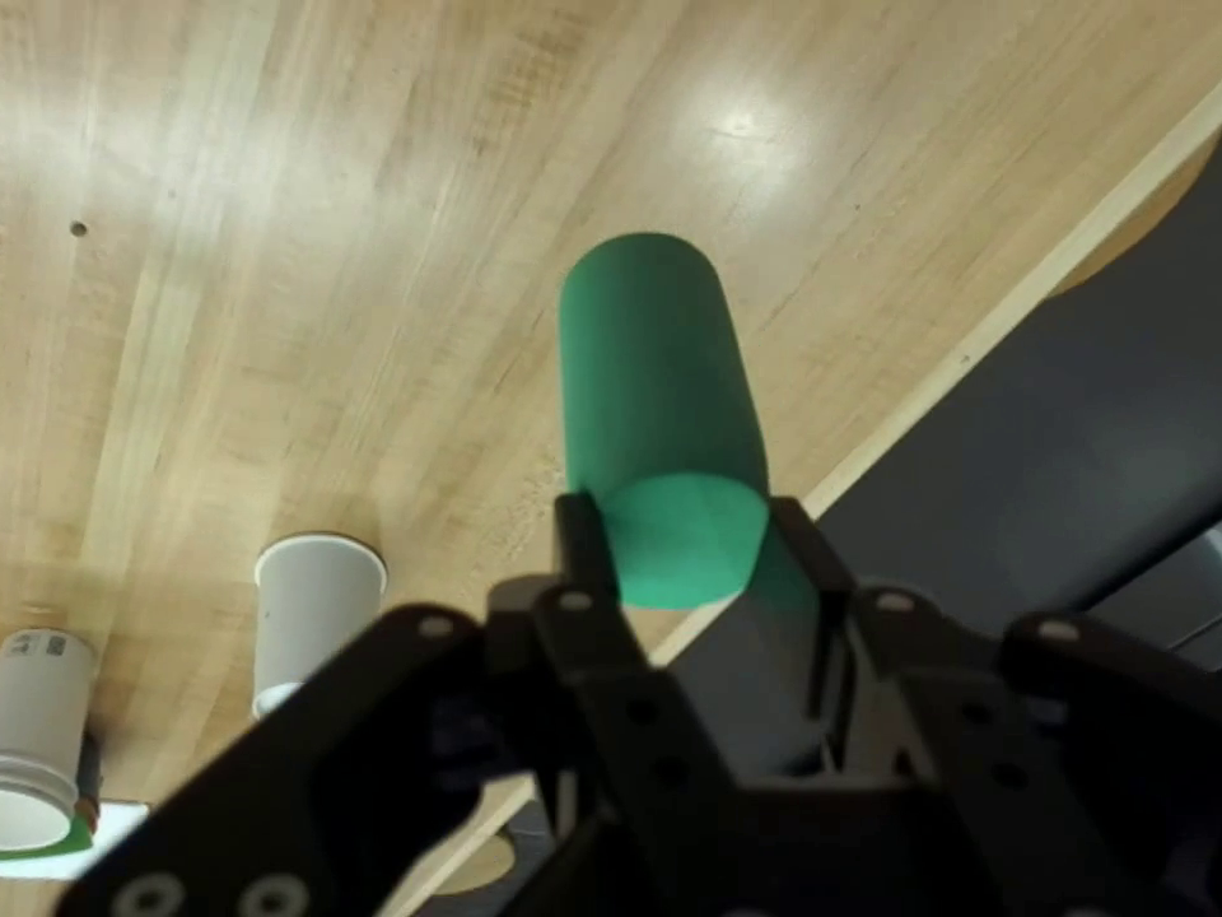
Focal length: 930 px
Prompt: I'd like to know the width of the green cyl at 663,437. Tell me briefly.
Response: Side to side, the width of the green cyl at 663,437 is about 3.5 cm.

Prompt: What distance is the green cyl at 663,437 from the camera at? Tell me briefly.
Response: From the lens, the green cyl at 663,437 is about 16.2 cm away.

